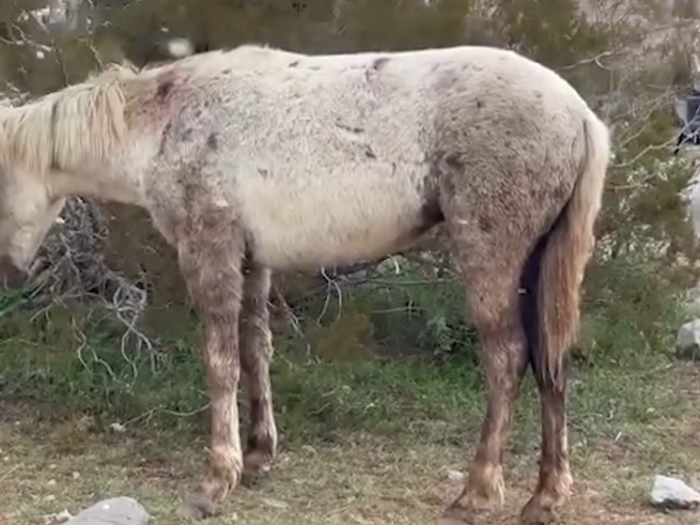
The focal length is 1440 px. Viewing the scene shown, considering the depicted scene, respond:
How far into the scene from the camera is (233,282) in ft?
17.1

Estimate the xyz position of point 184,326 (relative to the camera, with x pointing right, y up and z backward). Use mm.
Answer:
(-728, -282, -6325)

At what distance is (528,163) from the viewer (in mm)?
4840

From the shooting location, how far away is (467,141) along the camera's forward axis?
16.0ft

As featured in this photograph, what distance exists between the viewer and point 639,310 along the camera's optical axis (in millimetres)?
6891

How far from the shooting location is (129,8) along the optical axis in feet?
19.7

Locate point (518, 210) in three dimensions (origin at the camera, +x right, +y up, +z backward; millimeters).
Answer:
(573, 178, -4872)

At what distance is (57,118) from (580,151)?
1960 mm

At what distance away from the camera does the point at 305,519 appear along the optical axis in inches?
202

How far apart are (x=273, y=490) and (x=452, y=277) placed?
1.74 meters

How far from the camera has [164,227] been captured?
530cm

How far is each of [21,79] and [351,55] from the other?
1423 millimetres

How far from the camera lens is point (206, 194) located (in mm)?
5167

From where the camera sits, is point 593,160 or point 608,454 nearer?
point 593,160

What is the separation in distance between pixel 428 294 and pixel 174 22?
1.83 metres

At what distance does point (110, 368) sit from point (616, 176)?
2.46m

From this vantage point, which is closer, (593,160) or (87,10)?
(593,160)

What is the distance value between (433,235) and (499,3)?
1.17m

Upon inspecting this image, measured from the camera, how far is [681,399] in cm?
658

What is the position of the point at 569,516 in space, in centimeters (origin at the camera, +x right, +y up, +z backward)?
(79, -92, -517)

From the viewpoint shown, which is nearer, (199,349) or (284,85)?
(284,85)
